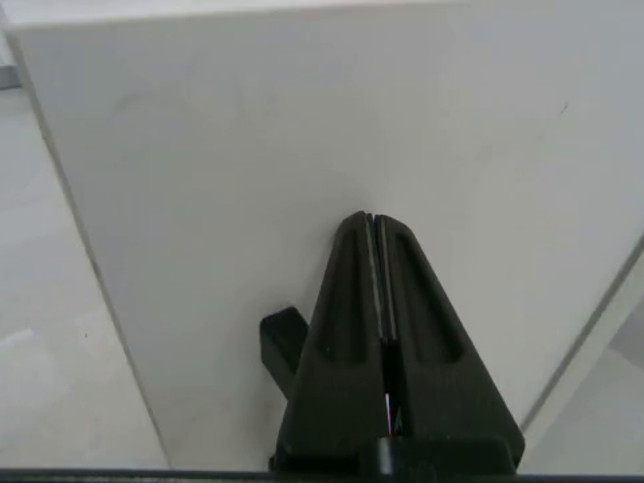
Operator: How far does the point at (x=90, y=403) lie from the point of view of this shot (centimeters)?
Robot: 85.5 centimeters
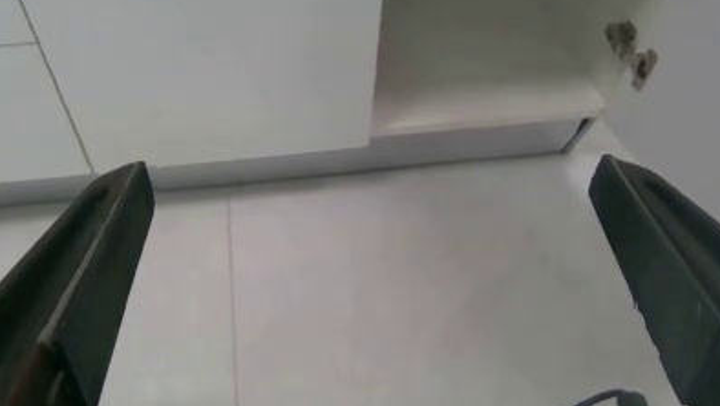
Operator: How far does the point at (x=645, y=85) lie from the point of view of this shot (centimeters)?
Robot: 84.9 centimeters
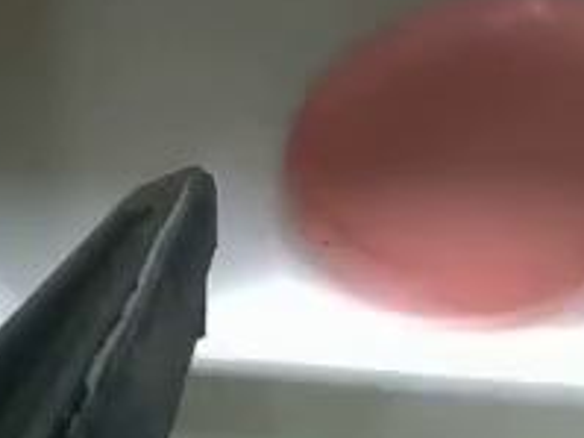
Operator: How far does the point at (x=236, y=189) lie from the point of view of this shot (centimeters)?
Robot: 45.1 centimeters
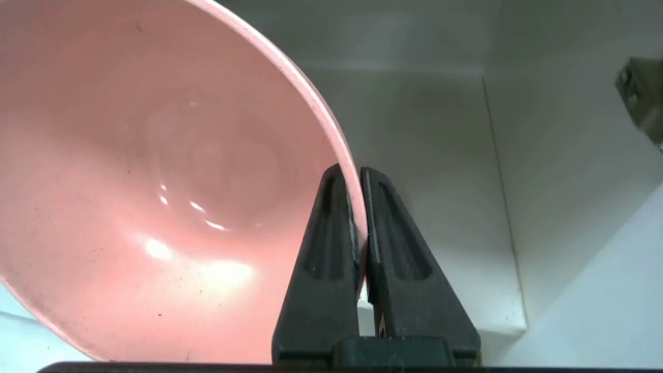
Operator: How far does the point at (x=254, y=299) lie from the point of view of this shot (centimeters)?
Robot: 16.0 centimeters
